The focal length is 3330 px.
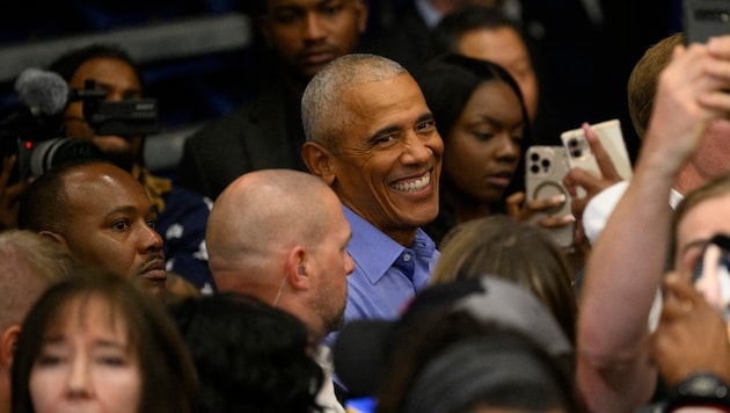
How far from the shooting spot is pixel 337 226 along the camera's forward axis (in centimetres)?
792

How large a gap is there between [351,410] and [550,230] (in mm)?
2141

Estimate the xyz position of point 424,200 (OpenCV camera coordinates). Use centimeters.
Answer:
(17, -2, 927)

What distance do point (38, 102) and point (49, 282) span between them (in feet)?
7.99

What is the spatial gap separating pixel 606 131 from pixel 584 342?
9.67 ft

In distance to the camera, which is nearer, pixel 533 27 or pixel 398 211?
pixel 398 211

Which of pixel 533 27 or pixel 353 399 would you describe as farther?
pixel 533 27

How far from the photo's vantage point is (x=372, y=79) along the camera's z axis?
363 inches

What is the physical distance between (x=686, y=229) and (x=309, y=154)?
3007 mm

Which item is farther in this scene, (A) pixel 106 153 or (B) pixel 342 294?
(A) pixel 106 153

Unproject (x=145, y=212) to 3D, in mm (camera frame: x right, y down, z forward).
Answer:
(-604, 18, 9156)

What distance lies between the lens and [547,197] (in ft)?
32.2

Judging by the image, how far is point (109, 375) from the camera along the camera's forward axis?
20.1 feet

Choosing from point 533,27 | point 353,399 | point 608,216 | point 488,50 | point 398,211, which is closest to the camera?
point 608,216

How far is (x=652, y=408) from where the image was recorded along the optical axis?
19.6ft

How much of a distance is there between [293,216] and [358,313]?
847mm

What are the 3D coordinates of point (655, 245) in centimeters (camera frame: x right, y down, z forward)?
(52, 7, 596)

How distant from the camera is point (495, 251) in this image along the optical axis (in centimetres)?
665

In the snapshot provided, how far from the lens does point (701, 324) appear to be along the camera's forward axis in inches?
235

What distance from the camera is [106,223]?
8.98 m

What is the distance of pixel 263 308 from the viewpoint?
656cm

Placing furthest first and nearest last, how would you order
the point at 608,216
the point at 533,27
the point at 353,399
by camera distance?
the point at 533,27 > the point at 353,399 > the point at 608,216

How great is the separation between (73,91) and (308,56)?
5.71 ft
